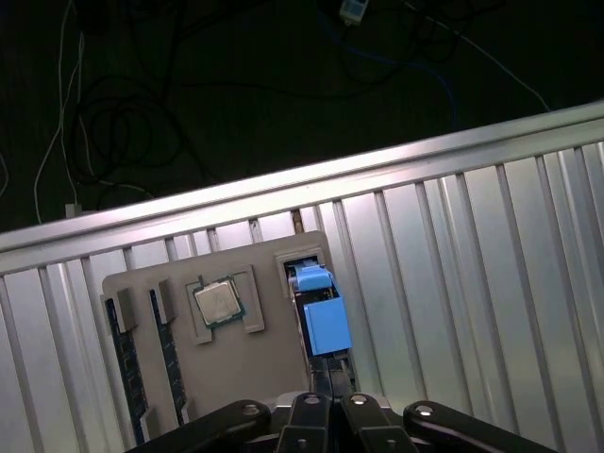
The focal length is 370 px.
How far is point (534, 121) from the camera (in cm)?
35.1
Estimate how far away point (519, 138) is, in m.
0.352
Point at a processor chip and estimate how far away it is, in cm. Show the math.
Position in the image: (219, 304)
Edges: (211, 283), (225, 320)
Size in the image = √((225 - 211)² + (320 - 283)²) = 40 px
Physical size ≈ 3.5 cm
Distance from the camera = focal length × physical size / size in the image = 370 × 3.5 / 40 = 32.4 cm
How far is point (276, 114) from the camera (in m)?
1.157
